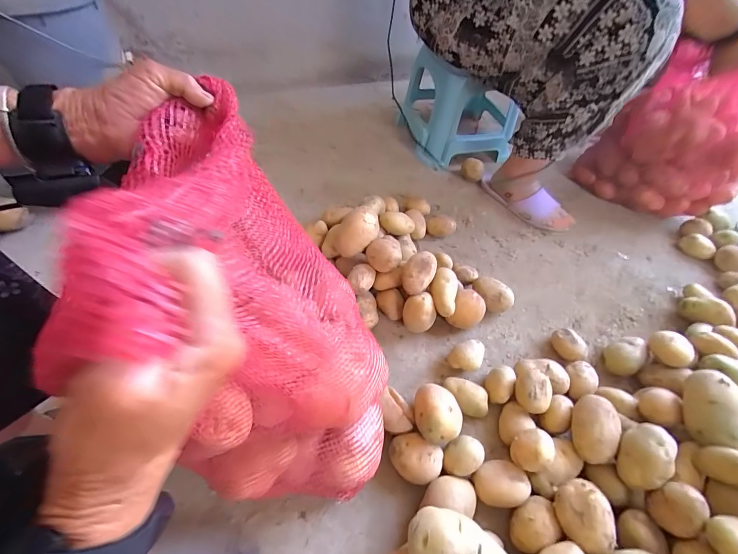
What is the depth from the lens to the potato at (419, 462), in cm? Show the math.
Edges: (388, 455), (443, 455)
Physical size across the line of sight ≈ 7.9 cm
Size in the image = 443 - 388 = 55 px
Focal length ≈ 340 px
Depth = focal length * physical size / size in the image = 340 * 7.9 / 55 = 48.8 cm
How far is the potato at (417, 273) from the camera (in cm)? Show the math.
Edges: (419, 251), (419, 294)
Physical size across the line of sight ≈ 7.7 cm
Size in the image = 294 - 251 = 43 px
Depth = focal length * physical size / size in the image = 340 * 7.7 / 43 = 60.9 cm
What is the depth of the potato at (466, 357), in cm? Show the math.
Edges: (447, 355), (484, 355)
Physical size across the line of sight ≈ 6.6 cm
Size in the image = 484 - 447 = 37 px
Depth = focal length * physical size / size in the image = 340 * 6.6 / 37 = 60.6 cm
